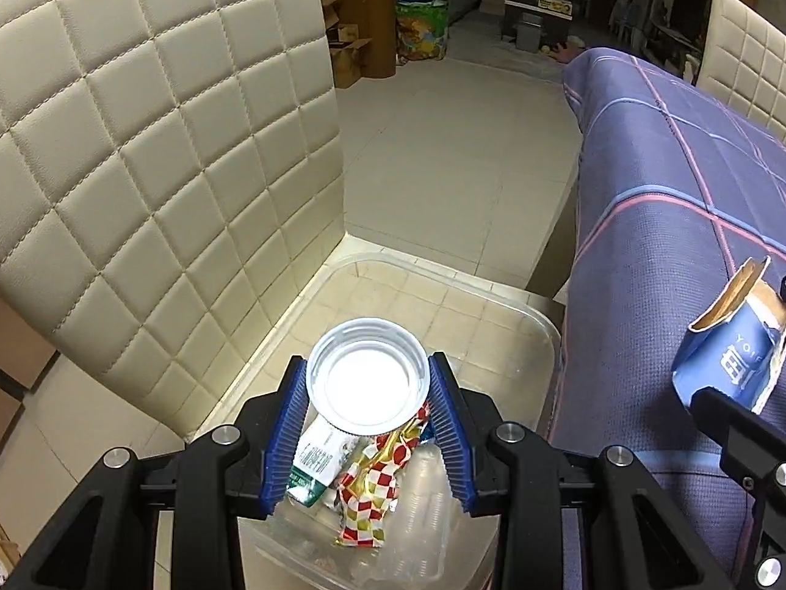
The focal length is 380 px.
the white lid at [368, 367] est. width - 40 millimetres.
